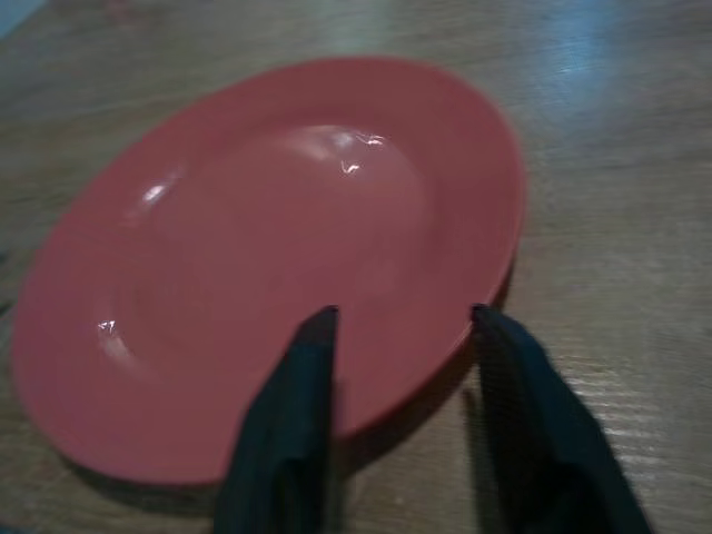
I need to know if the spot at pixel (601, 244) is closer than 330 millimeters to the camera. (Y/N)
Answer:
Y
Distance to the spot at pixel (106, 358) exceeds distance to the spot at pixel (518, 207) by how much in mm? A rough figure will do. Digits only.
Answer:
27
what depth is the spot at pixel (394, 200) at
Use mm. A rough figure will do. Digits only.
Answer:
172
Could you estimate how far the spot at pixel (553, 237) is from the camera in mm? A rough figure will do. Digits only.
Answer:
147
